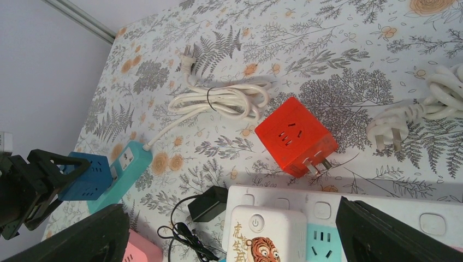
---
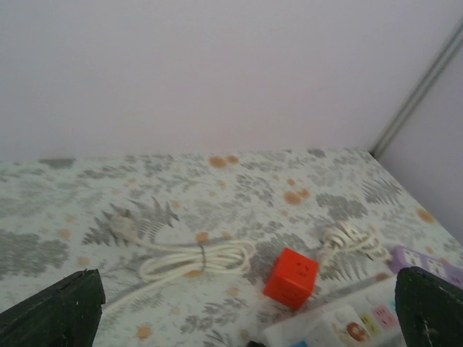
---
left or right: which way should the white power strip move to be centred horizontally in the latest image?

left

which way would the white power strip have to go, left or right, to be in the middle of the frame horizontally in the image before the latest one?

left

